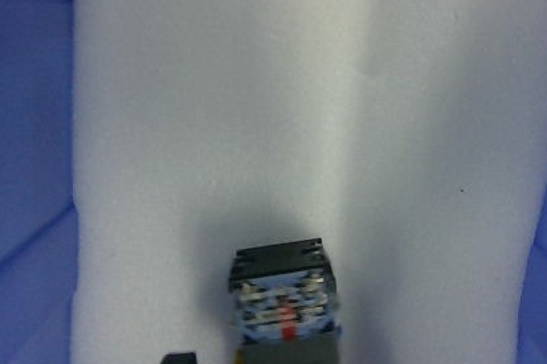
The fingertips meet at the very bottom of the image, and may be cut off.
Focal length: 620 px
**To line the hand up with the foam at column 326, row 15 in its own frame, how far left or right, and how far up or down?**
16 mm left; 96 mm up

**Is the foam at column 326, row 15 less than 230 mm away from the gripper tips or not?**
yes

